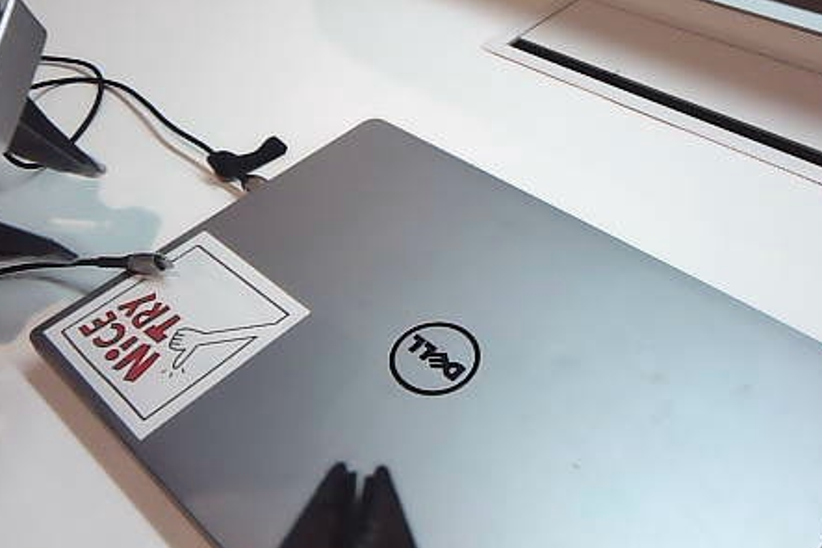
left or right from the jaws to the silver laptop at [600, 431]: right
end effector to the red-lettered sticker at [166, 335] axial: 23cm
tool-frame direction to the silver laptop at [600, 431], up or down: down
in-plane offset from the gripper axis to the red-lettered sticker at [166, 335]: left: 12cm and down: 19cm
